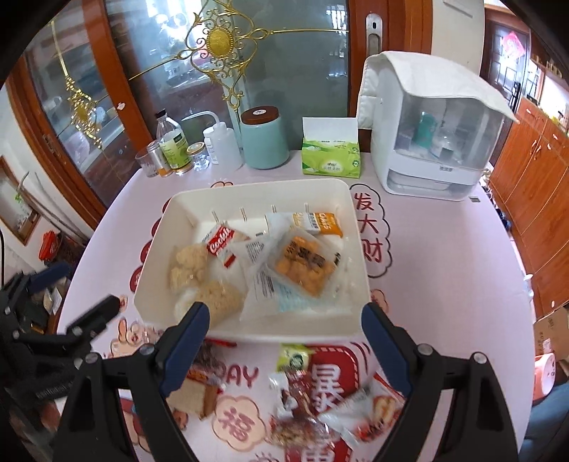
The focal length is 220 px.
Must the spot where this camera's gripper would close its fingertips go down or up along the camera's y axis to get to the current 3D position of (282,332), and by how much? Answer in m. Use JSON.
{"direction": "down", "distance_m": 0.087}

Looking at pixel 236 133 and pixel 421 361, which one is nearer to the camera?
pixel 421 361

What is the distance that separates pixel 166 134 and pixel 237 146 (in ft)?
0.665

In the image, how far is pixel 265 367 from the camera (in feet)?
0.874

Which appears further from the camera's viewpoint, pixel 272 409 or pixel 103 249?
pixel 103 249

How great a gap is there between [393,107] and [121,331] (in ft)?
2.059

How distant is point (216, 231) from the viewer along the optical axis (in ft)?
1.253

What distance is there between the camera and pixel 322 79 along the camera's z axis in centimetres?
39.8

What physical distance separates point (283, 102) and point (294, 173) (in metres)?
0.198

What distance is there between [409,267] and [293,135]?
441 mm

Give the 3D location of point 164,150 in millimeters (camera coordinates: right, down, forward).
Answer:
(-320, -250, 474)

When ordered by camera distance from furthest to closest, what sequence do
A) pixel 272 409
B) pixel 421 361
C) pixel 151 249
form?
1. pixel 151 249
2. pixel 272 409
3. pixel 421 361

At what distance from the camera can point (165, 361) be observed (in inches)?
2.55

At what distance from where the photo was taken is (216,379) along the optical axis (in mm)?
257

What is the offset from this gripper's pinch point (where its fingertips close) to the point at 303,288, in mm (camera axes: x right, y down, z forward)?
(21, 19, 138)

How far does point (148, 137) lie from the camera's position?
1.715 ft

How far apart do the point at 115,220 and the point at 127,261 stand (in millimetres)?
192

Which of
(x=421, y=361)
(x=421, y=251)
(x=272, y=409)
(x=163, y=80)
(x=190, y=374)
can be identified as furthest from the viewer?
(x=163, y=80)

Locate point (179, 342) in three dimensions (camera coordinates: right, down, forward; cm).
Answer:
(-4.4, 4.1, 7.7)

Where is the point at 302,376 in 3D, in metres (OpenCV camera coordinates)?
(0.021, 0.157, 0.223)

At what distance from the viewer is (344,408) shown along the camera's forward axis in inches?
7.52

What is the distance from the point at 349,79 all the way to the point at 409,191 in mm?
297

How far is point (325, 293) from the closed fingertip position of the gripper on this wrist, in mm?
155

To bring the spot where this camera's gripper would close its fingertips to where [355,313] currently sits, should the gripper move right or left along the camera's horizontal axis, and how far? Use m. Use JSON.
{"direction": "right", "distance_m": 0.094}

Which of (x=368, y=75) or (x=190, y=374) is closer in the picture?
(x=190, y=374)

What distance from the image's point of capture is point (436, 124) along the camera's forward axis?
275 millimetres

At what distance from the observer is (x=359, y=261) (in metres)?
0.258
